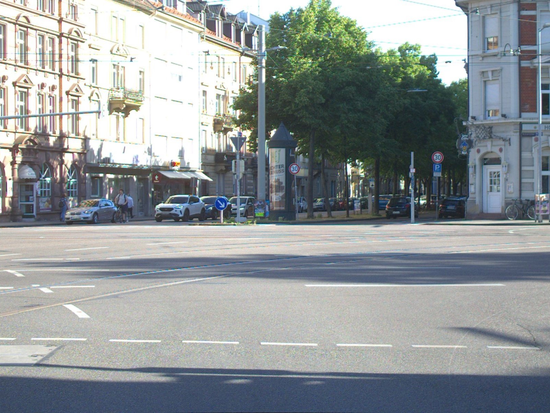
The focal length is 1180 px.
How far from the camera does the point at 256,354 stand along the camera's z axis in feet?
33.8

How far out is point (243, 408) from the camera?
312 inches

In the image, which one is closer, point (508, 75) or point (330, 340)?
point (330, 340)

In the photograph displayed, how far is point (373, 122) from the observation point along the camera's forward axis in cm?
6955

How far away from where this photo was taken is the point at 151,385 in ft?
28.5

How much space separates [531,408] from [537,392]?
64 cm

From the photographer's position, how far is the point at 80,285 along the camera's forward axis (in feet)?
54.7

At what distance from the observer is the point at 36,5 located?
68.8 metres

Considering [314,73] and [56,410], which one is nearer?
[56,410]

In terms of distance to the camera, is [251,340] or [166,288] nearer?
[251,340]

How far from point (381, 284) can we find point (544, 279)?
2782 mm

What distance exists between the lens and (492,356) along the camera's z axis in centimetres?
1046

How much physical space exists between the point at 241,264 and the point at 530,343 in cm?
1034

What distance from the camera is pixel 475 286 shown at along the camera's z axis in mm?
17246

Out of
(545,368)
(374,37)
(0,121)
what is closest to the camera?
(545,368)

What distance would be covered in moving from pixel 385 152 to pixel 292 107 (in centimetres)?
1263

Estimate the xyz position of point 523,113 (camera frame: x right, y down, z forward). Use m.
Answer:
(12.15, -4.53, 57.74)

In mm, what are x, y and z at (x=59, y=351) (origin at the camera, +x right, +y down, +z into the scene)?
(-1837, 1225, 10043)

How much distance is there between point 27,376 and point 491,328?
217 inches

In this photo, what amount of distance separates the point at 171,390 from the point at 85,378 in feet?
2.64

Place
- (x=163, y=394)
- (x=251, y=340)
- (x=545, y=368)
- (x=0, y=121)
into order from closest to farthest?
(x=163, y=394)
(x=545, y=368)
(x=251, y=340)
(x=0, y=121)

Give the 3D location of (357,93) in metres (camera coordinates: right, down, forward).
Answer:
(4.77, -6.51, 68.46)

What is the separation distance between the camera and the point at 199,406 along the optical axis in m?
7.95
